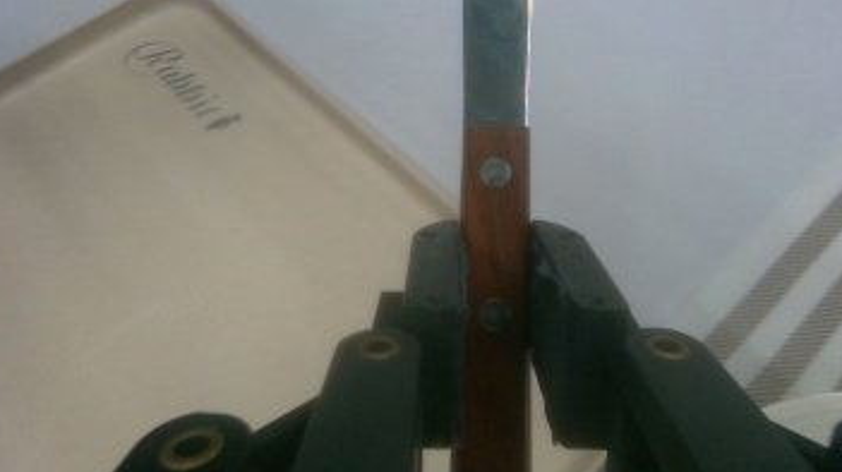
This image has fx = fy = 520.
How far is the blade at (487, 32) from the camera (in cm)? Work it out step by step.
Actual size ≈ 1.1 cm
Opposite edges: (464, 32), (526, 32)
Apparent size = 526 − 464 = 62 px
Depth = focal length × actual size ÷ apparent size = 520 × 1.1 ÷ 62 = 9.2 cm
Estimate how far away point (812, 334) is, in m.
0.217
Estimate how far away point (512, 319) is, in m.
0.087
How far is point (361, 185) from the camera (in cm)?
26.4
